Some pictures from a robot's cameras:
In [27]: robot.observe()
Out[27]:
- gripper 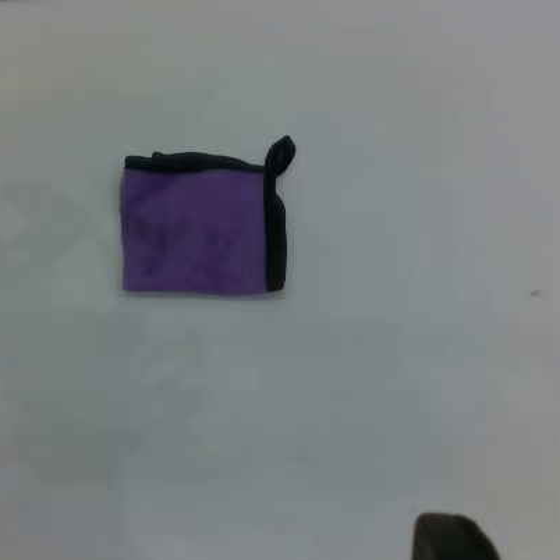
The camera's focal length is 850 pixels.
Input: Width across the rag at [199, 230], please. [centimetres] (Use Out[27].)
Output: 11.8 cm
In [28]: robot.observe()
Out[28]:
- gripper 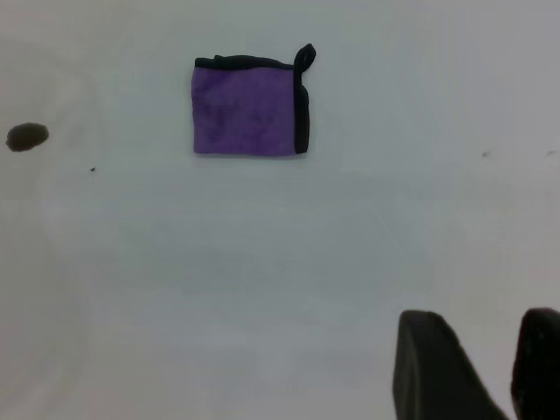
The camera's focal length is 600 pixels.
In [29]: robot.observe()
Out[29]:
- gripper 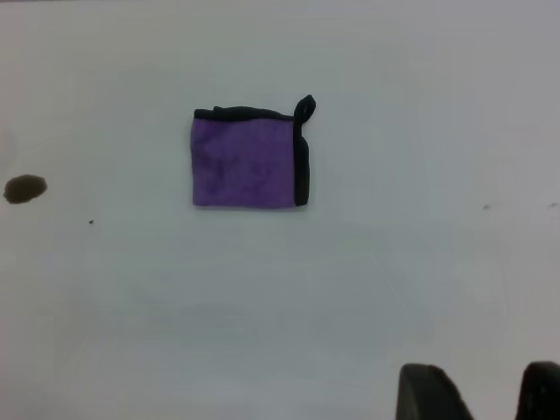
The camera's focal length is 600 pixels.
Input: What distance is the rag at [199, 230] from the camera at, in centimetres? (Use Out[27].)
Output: 60.1 cm
